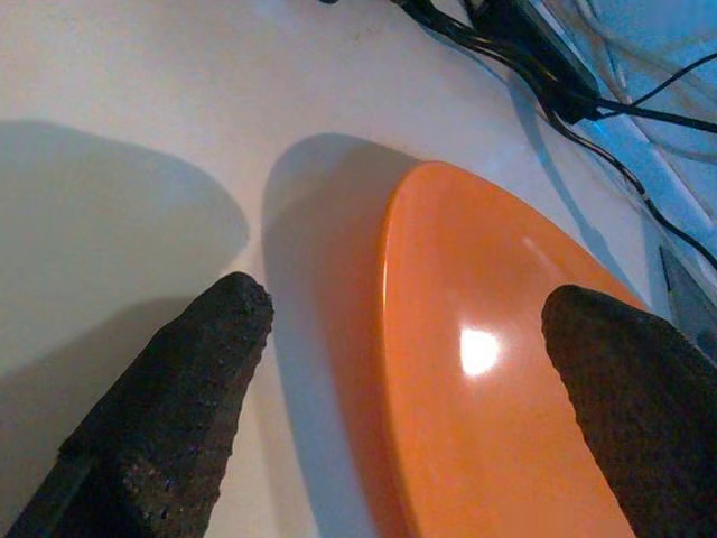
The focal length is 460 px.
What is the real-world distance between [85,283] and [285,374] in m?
0.049

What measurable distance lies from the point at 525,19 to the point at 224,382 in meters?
0.403

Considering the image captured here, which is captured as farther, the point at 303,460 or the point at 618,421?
the point at 303,460

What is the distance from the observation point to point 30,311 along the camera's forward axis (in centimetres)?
8.4

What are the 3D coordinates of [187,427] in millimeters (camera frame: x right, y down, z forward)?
(-24, 22, 63)

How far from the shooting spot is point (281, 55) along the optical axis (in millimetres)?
173

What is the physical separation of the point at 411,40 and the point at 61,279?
23.5cm

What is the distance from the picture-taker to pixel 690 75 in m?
0.412

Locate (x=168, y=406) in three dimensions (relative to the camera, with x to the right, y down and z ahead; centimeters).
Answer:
(-2.6, 1.8, 6.1)

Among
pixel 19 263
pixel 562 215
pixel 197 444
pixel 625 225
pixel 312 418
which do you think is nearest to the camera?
pixel 197 444

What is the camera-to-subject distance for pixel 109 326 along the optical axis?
92mm

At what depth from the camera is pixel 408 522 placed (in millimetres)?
109

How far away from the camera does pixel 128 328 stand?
0.310ft

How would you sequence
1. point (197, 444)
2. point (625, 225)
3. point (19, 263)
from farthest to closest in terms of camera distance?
1. point (625, 225)
2. point (19, 263)
3. point (197, 444)

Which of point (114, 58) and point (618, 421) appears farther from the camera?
point (114, 58)

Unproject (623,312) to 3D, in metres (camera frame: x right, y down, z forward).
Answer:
(0.047, 0.007, 0.081)

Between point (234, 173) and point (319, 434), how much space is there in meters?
0.077

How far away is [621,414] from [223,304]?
0.229ft

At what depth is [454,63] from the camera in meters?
0.293

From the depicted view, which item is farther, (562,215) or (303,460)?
(562,215)

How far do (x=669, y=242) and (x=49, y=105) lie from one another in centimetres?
53.5

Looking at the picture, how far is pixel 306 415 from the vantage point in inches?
4.33

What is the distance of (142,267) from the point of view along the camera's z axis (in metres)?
0.102
